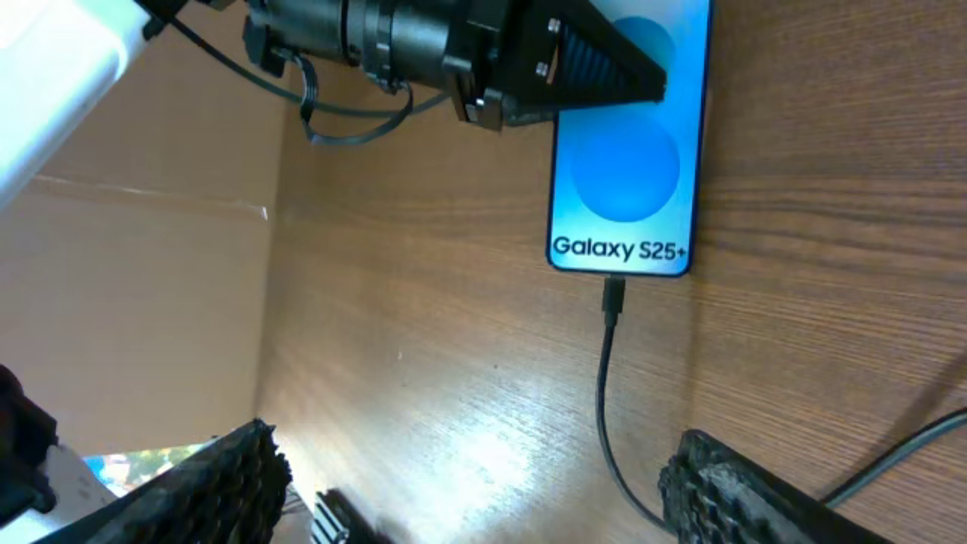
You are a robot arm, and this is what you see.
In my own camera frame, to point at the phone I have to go up.
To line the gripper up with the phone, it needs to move 8 centimeters to the right.
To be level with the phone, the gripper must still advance 19 centimeters.
